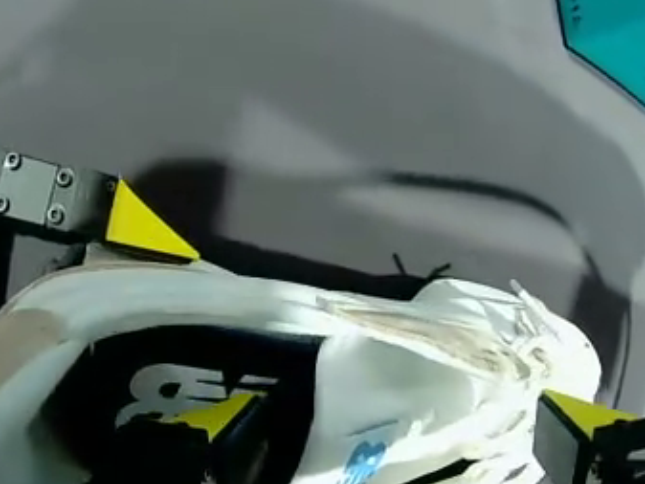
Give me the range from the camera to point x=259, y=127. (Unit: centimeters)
Close to 18.4 cm.
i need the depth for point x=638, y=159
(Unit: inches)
Point x=638, y=159 sits about 12.4 in away.
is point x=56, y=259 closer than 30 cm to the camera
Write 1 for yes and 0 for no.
1
